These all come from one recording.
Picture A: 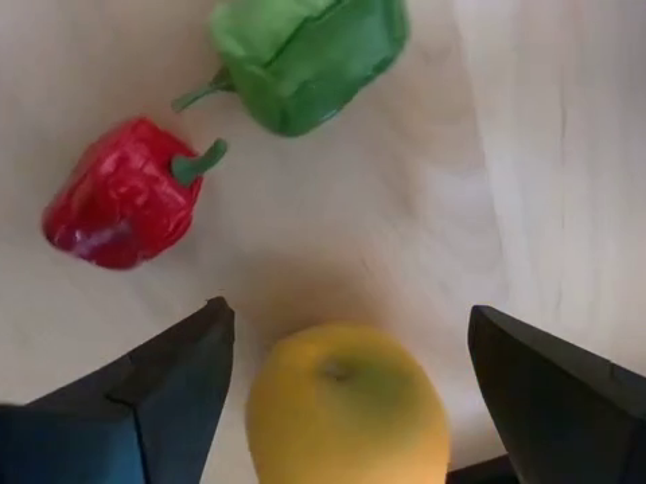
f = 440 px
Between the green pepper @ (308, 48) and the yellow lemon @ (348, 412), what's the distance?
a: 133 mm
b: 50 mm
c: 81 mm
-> c
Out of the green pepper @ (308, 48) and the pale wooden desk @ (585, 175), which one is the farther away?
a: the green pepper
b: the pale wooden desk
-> b
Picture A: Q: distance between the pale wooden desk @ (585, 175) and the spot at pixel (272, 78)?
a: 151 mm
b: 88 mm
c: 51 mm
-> b
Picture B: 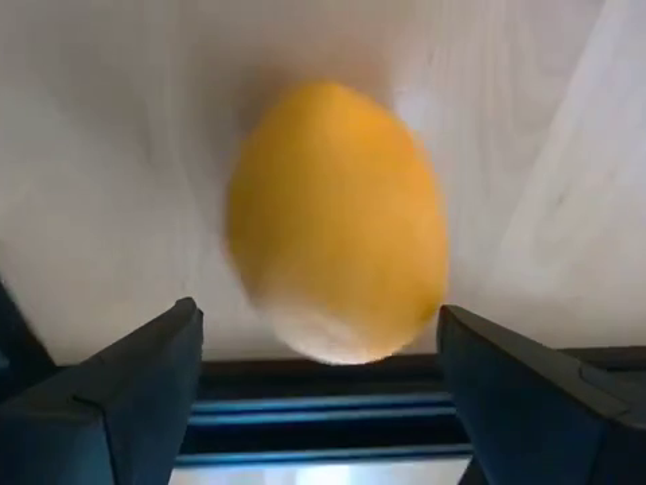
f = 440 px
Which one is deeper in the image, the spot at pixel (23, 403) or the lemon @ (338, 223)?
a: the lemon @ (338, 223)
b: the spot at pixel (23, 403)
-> a
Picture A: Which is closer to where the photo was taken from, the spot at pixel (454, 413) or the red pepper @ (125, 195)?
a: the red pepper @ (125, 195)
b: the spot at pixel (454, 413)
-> a
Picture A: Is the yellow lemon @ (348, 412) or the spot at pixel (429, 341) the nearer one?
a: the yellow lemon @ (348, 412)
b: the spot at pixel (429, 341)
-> a
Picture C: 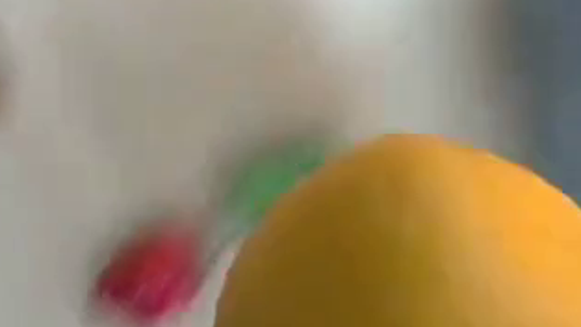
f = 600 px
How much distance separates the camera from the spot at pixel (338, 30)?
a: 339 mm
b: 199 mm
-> b
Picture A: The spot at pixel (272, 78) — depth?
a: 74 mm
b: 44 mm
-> a
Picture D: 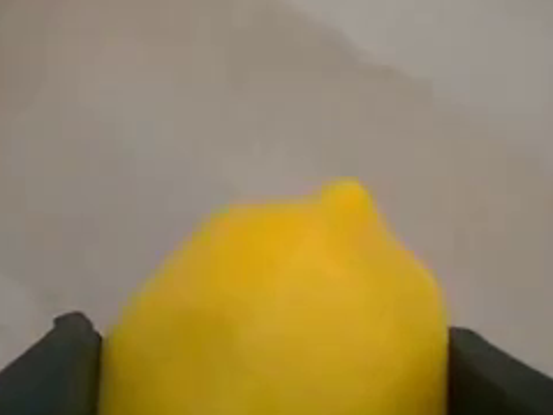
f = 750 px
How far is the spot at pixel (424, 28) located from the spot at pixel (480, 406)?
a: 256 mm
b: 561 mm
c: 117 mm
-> c
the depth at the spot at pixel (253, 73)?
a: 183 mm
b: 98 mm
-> a
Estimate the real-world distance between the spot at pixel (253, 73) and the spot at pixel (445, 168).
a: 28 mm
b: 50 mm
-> b
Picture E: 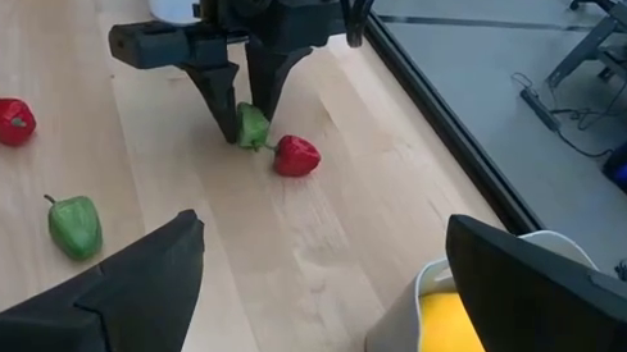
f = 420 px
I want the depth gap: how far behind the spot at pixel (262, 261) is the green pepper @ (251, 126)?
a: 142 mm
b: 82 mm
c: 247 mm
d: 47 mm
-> d
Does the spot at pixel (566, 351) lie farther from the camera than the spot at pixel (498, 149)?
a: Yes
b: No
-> b
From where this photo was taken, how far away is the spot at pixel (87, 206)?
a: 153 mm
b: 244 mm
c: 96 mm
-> b
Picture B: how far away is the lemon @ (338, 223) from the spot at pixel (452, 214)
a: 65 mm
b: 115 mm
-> a
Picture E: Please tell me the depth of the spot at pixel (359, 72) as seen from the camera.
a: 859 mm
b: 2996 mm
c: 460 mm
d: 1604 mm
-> c
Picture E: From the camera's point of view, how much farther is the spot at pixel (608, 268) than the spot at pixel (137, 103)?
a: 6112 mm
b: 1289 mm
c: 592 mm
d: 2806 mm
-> b
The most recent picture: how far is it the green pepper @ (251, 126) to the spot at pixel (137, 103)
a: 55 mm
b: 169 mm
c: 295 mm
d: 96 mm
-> d
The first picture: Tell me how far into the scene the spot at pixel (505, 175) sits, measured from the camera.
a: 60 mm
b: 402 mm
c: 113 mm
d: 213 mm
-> c
